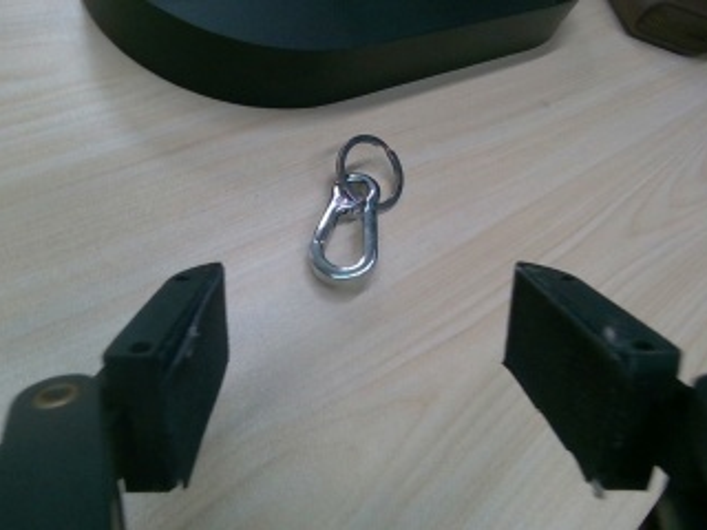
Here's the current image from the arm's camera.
Find the depth of the spot at pixel <442, 104>.
About 23.2 centimeters
I'm checking: the spot at pixel <394, 361> further than 10 centimeters from the camera? Reply YES or NO.
YES
For the spot at pixel <389, 263> and the spot at pixel <652, 232>, which is farther from the camera?
The spot at pixel <652, 232>
How far do you reckon the spot at pixel <394, 361> is from the spot at pixel <228, 34>?
About 12.6 centimeters
